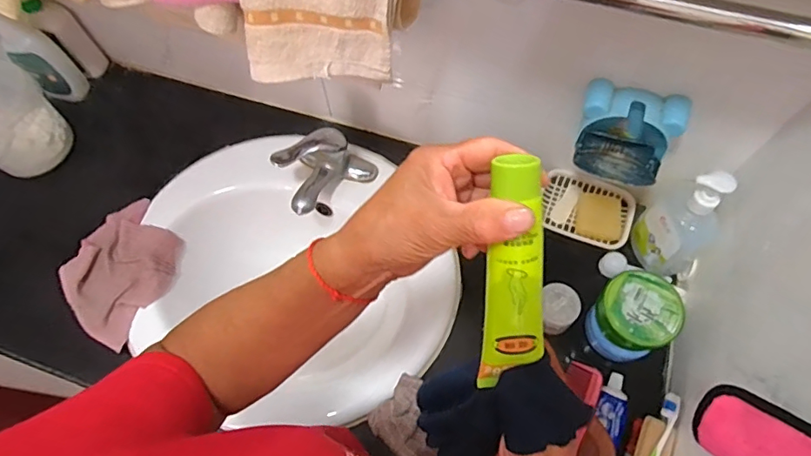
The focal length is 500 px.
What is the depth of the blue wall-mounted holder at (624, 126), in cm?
60.4
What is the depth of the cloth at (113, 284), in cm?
74.0
